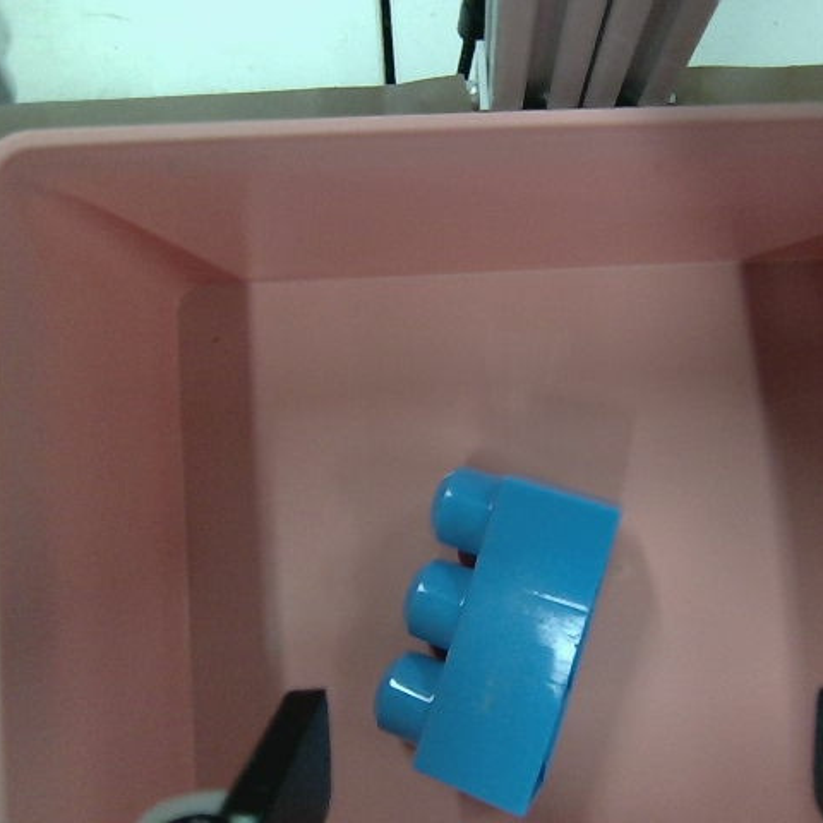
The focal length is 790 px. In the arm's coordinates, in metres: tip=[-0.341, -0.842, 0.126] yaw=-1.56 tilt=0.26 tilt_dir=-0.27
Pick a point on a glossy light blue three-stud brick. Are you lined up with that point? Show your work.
Glossy light blue three-stud brick: pixel (480, 710)
Spot straight below the gripper: (542, 640)
Error right in the image ≈ -0.018 m
Error up in the image ≈ -0.021 m
Image right, in the arm's axes = (cos(yaw), sin(yaw)) = (cos(-1.56), sin(-1.56)) = (0.011, -1.000)
Image up, in the arm's axes = (-sin(yaw), cos(yaw)) = (1.000, 0.011)
Move = error right × image right + error up × image up = -0.018 × (0.011, -1.000) + (-0.021) × (1.000, 0.011) = (-0.021, 0.018) m
New position = tip + move = (-0.341, -0.842) + (-0.021, 0.018) = (-0.362, -0.824) m
Distance to move = √((-0.021)² + 0.018²) = 0.028 m
Lined up (within 0.02 m)? 0.028 ≥ 0.02, so no
